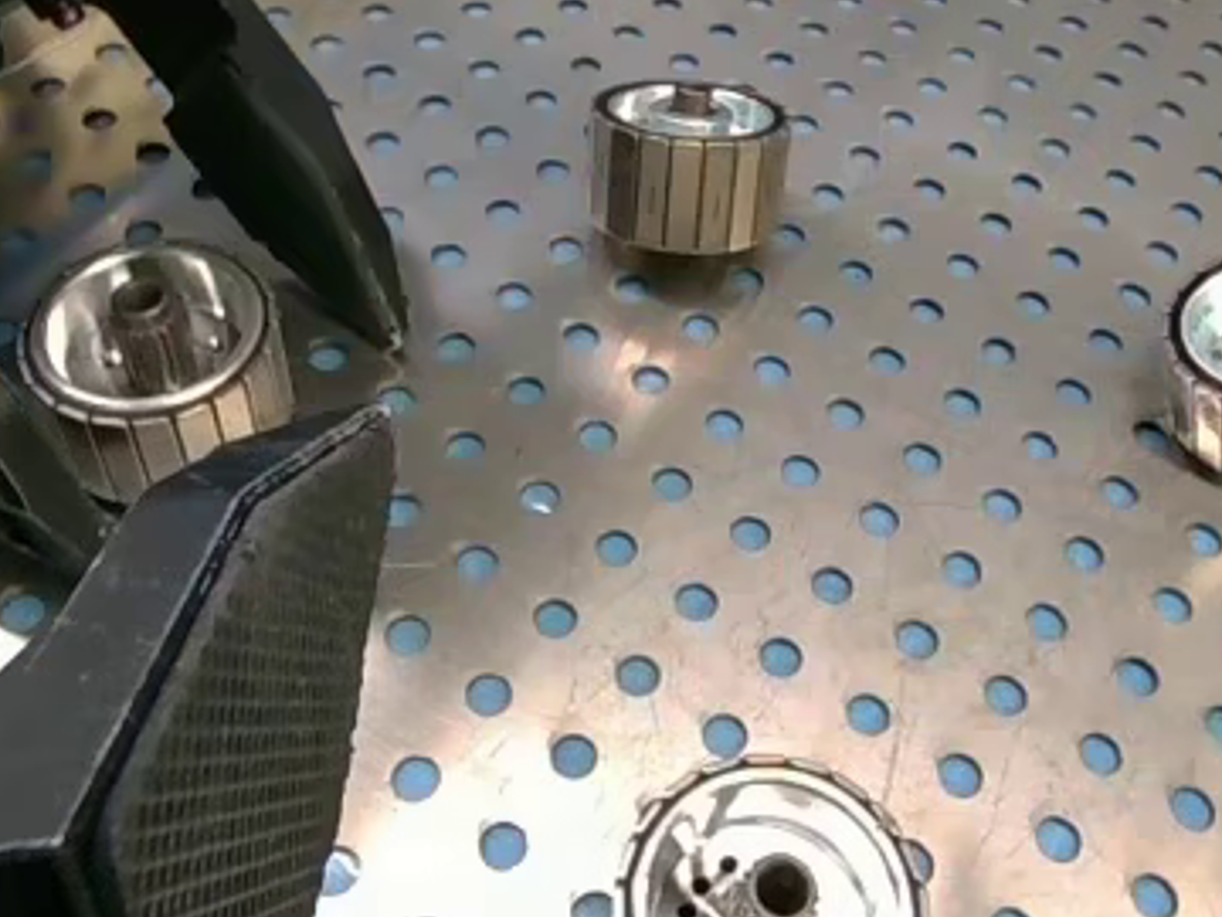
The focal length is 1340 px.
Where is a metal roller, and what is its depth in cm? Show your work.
Location: (683, 151)
Opposite edges: (595, 168), (785, 168)
Apparent size = 785 - 595 = 190 px
Real size: about 3.4 cm
Depth = focal length * real size / apparent size = 1340 * 3.4 / 190 = 24.0 cm
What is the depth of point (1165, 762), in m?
0.195
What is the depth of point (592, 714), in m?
0.192
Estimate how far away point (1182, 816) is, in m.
0.191
